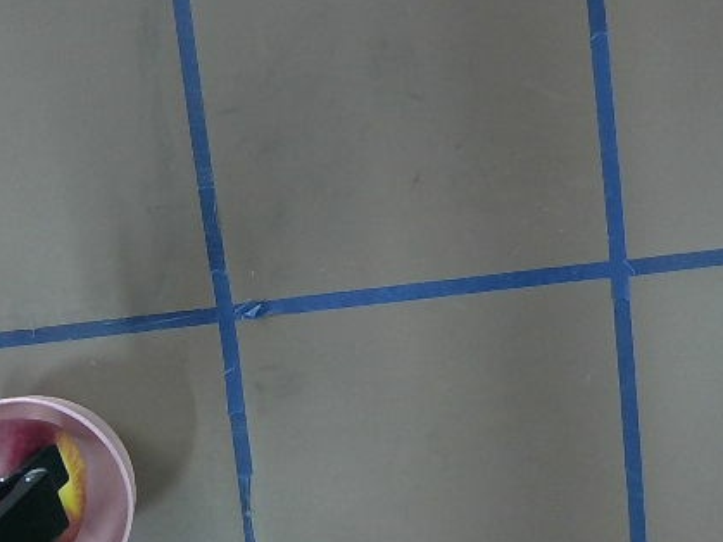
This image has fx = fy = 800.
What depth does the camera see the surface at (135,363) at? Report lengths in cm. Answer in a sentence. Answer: In camera coordinates, the surface at (135,363) has a depth of 48.2 cm.
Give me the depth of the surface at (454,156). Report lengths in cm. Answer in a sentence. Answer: Relative to the camera, the surface at (454,156) sits at a depth of 47.2 cm.
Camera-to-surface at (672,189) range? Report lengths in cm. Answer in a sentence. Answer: The depth of the surface at (672,189) is 47.5 cm.
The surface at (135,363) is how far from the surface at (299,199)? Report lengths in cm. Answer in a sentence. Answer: The surface at (299,199) and the surface at (135,363) sit about 14.1 cm from each other.
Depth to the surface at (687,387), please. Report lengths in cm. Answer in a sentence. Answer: The surface at (687,387) has a depth from the camera of 48.7 cm.
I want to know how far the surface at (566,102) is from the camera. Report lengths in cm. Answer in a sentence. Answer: The camera sees the surface at (566,102) at a depth of 47.0 cm.
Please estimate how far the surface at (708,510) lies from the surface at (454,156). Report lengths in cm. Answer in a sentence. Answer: In the real scene, the surface at (708,510) and the surface at (454,156) are separated by 26.6 cm, point to point.
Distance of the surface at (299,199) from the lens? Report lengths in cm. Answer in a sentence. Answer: Relative to the camera, the surface at (299,199) sits at a depth of 47.3 cm.
